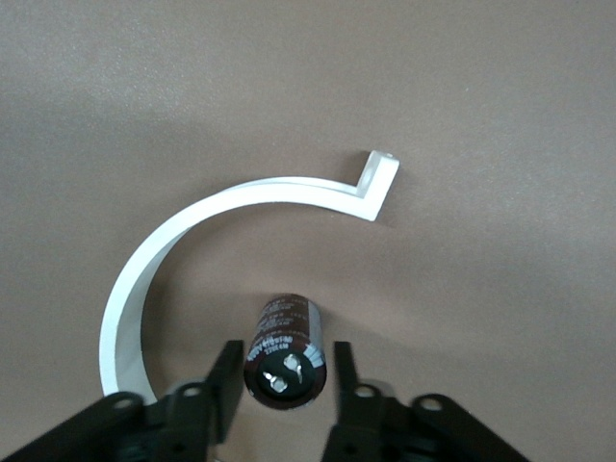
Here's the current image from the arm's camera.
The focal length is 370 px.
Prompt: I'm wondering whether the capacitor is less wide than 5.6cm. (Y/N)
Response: Y

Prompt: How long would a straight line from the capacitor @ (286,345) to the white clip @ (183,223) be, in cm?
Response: around 5.9cm

